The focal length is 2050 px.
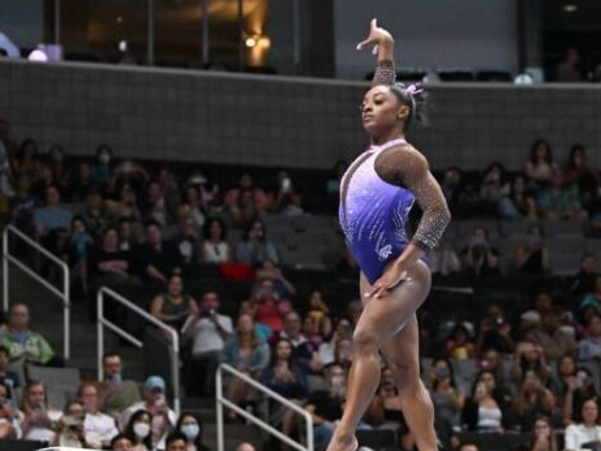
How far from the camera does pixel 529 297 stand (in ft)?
67.4

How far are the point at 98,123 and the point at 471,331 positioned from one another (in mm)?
6717

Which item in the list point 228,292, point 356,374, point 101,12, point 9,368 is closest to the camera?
point 356,374

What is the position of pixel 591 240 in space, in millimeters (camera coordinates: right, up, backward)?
(3180, -164, -22378)

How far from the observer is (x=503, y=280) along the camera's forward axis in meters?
20.8

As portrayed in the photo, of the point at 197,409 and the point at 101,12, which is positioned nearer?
the point at 197,409

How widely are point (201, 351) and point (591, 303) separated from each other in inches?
186

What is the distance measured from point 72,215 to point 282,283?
98.5 inches

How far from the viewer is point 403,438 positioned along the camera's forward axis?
15873 mm

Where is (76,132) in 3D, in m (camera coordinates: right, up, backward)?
(-2.60, 1.08, -23.76)

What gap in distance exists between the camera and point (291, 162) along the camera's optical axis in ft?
81.4

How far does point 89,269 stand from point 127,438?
16.3 ft

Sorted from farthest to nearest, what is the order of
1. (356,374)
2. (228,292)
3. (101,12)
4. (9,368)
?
(101,12)
(228,292)
(9,368)
(356,374)

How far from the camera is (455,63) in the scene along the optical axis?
25.7 meters

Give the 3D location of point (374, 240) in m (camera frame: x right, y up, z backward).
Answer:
(0.32, -0.06, -8.78)

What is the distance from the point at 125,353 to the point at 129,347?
0.24 metres

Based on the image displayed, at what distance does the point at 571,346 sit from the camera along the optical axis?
62.1ft

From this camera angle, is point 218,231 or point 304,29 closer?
point 218,231

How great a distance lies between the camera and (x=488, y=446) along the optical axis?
16.1 m

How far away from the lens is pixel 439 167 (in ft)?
81.4

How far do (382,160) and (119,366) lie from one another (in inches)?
314

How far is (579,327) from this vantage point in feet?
64.3

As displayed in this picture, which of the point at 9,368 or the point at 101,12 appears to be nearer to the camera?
the point at 9,368
